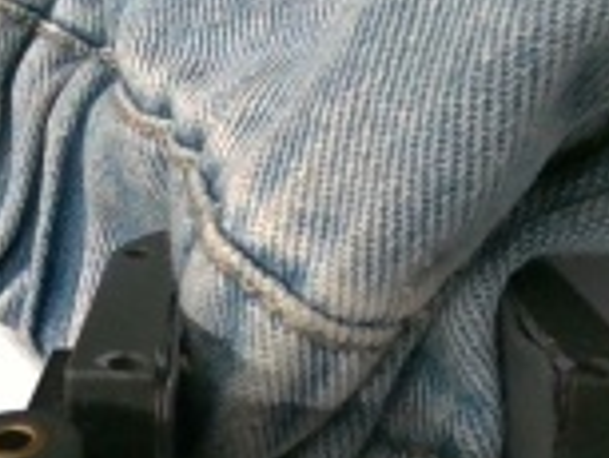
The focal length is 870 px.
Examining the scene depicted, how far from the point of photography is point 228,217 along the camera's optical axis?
0.268 ft

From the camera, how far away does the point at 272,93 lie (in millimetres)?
85

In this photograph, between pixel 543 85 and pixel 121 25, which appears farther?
pixel 121 25

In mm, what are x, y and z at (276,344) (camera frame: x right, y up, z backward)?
(-3, -11, -79)

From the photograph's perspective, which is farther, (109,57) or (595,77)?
(109,57)

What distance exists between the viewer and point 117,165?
0.398ft

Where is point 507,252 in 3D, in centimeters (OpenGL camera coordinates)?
(2.0, -0.2, -8.7)

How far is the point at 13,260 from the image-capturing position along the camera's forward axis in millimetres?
154

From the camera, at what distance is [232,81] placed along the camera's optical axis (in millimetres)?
92

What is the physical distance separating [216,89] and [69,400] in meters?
0.037

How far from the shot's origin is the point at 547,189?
86mm

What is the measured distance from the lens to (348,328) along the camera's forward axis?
77 mm

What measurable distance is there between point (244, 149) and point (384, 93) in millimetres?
16

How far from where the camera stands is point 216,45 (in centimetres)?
9.5

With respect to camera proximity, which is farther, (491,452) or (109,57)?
(109,57)

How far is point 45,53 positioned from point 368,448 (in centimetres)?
7.9

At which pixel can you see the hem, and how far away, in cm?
(328, 336), 7.7 cm
